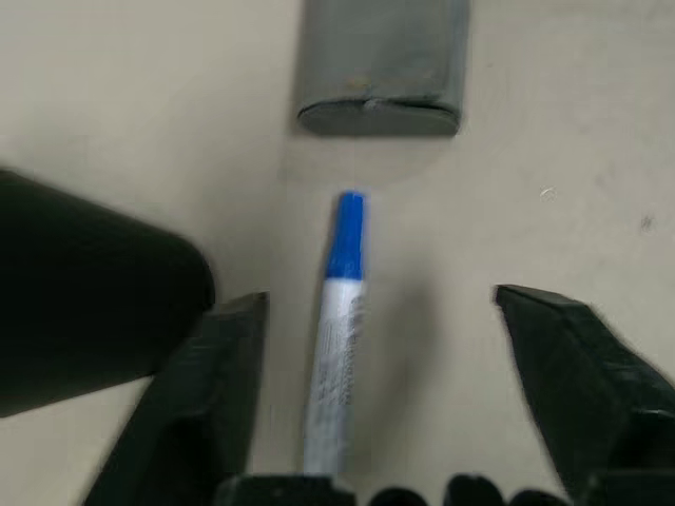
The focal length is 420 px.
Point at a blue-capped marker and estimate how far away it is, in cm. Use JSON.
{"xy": [329, 406], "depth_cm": 13.4}
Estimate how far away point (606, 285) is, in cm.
13.1
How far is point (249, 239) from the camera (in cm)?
16.4
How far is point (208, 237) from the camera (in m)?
0.169
